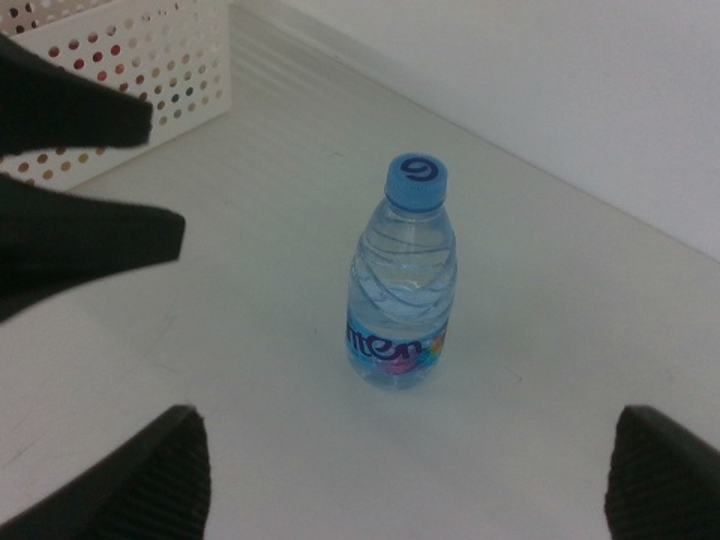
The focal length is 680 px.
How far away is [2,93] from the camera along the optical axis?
269 millimetres

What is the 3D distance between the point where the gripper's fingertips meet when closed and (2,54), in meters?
0.23

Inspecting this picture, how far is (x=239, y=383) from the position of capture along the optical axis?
17.75 inches

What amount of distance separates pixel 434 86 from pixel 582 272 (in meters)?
0.24

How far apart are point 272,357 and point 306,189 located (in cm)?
17.7

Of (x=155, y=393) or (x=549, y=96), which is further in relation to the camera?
(x=549, y=96)

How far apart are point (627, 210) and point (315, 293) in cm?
28.0

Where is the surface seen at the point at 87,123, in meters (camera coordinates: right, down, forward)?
(-0.115, -0.062, 0.291)

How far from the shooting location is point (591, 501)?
15.80 inches

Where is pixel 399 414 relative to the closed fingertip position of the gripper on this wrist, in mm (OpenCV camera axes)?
(16, 62, 321)

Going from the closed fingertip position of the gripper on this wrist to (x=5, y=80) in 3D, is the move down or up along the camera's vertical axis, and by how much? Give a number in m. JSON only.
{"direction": "up", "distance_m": 0.104}

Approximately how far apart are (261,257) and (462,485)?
231 millimetres

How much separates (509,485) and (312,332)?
6.59 inches

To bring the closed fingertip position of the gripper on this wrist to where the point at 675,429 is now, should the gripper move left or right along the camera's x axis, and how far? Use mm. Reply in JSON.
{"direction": "right", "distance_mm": 39}

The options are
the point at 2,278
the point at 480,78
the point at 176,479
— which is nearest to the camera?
the point at 176,479

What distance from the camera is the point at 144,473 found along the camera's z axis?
3.64 inches

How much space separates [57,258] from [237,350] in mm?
255

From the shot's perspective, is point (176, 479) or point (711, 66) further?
point (711, 66)

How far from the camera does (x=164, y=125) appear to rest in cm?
59.8

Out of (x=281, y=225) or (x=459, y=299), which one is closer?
(x=459, y=299)

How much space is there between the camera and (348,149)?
62.7cm

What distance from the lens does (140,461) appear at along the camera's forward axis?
3.71 inches

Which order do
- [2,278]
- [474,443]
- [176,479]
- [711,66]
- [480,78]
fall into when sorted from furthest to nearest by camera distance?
[480,78] > [711,66] > [474,443] > [2,278] > [176,479]

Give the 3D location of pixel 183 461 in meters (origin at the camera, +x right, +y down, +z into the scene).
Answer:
(-0.027, 0.029, 0.105)

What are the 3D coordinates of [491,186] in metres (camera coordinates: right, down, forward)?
(0.116, -0.074, 0.598)

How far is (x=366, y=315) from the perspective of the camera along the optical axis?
15.38 inches

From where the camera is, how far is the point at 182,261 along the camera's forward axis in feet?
1.72
